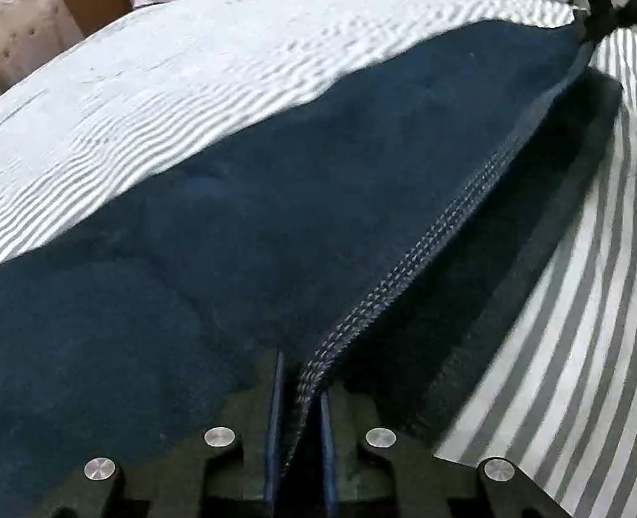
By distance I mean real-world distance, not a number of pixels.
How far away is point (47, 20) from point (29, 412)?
3.52 meters

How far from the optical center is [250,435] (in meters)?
0.08

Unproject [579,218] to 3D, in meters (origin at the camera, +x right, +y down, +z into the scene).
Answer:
(0.162, -0.024, 0.200)

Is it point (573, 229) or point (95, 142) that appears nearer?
point (573, 229)

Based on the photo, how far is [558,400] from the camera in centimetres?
13.9

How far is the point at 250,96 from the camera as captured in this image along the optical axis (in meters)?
0.35

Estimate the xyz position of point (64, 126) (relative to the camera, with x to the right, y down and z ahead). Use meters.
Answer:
(-0.349, -0.186, 0.433)

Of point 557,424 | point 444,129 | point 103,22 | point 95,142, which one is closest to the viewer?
point 557,424

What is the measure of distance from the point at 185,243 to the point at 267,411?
144mm

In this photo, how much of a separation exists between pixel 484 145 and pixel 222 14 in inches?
26.84

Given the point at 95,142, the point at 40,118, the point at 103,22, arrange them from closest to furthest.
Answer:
the point at 95,142, the point at 40,118, the point at 103,22

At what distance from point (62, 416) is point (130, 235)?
0.12m

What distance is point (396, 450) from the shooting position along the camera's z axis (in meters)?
0.07

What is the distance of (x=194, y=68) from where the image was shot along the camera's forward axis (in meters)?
0.44

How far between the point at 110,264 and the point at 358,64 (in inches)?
11.82

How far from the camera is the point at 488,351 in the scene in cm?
15.9

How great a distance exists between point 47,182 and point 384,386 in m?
0.38

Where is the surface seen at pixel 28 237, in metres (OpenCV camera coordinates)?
(-0.254, -0.019, 0.273)

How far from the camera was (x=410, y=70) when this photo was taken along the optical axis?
11.78 inches

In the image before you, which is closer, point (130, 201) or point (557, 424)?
point (557, 424)

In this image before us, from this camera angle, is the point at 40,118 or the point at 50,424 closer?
the point at 50,424

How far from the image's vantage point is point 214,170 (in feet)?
0.81

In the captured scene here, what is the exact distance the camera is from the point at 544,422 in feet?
0.44
